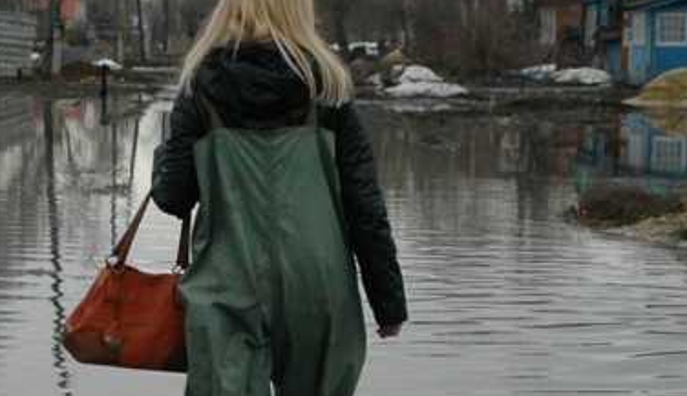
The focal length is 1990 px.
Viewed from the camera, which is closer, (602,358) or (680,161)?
(602,358)

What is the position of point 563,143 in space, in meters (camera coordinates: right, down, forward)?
(4.17, -1.04, 37.60)

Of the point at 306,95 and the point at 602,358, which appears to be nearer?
the point at 306,95

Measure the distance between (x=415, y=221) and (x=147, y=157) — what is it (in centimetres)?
1069

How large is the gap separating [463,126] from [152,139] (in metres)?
10.2

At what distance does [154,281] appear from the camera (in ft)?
18.0

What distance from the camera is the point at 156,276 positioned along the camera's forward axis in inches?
217

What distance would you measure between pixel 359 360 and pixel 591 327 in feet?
20.8

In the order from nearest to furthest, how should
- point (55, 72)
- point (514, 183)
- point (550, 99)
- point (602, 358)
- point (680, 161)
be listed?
point (602, 358) < point (514, 183) < point (680, 161) < point (550, 99) < point (55, 72)

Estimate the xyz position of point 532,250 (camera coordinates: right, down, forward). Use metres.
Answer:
(1.58, 0.44, 16.54)

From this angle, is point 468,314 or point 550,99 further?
point 550,99

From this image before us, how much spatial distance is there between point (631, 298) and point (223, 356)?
8201 mm

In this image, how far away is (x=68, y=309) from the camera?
12.1 m

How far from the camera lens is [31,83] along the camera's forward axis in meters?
63.1

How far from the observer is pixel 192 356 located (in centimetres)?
532

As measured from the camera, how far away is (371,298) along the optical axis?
5.63 m

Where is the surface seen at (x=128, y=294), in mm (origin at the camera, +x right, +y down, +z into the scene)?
(-582, 264, 5444)

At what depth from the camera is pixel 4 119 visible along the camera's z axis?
4116 cm

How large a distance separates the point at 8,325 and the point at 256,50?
633 cm

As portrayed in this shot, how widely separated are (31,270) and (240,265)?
29.9 feet

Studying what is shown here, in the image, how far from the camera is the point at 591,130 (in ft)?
142

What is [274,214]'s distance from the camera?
5366mm

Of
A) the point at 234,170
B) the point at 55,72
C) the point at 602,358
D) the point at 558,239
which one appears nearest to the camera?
the point at 234,170
